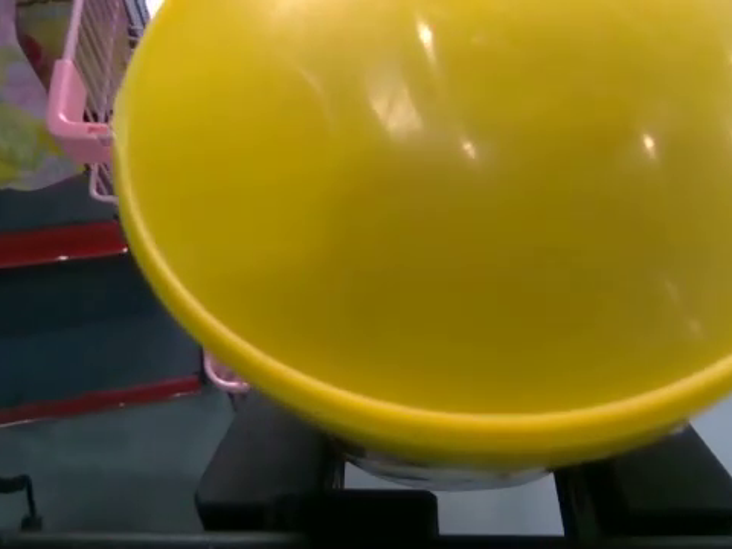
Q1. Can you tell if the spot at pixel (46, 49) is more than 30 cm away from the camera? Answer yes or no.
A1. Yes

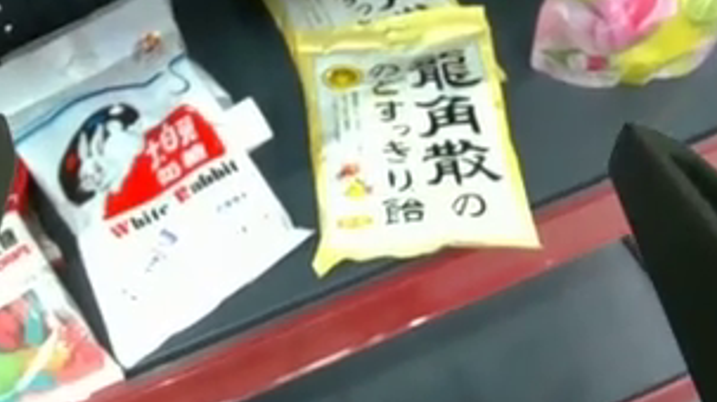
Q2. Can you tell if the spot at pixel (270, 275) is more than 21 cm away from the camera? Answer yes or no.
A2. Yes

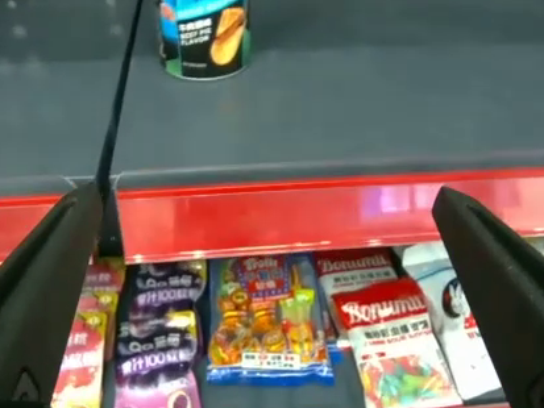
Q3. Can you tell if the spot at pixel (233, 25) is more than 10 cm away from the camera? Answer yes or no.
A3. Yes

